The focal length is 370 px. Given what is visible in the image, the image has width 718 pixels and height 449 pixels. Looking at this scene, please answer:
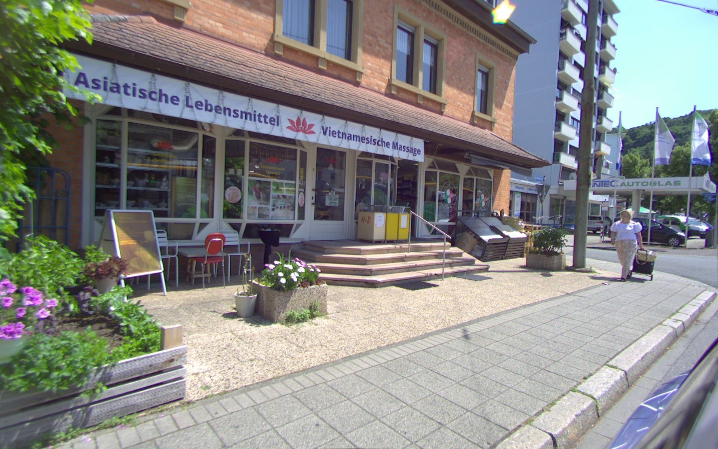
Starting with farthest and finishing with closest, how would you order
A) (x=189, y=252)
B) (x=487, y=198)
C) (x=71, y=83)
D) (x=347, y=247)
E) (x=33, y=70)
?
(x=487, y=198) → (x=347, y=247) → (x=189, y=252) → (x=71, y=83) → (x=33, y=70)

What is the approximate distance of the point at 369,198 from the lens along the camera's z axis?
9.31 meters

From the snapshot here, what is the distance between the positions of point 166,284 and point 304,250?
8.90 ft

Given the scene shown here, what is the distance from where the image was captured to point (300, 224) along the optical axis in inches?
313

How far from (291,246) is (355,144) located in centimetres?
247

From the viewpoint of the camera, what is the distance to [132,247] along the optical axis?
16.3 ft

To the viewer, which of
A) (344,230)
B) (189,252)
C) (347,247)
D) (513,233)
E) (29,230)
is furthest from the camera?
(513,233)

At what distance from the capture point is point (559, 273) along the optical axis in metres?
9.02

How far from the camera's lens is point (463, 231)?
11.8m

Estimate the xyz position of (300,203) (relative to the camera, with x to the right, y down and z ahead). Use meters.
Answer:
(-1.14, -0.34, 7.96)

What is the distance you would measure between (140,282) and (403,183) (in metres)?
10.1

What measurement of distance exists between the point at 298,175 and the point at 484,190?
27.4 ft

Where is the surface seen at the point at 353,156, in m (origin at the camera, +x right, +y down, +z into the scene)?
(-0.01, -1.47, 8.93)

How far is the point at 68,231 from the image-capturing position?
4.86 metres

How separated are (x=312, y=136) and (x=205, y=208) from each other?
236cm

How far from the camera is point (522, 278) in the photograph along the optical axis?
7.94 m

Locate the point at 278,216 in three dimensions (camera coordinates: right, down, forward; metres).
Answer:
(-1.53, -0.07, 7.51)

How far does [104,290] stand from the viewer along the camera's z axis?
529 cm

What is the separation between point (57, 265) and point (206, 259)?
2132mm

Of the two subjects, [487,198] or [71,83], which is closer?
[71,83]

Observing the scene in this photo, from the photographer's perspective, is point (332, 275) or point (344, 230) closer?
point (332, 275)

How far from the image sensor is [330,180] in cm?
984

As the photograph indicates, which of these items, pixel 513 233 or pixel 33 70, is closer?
pixel 33 70
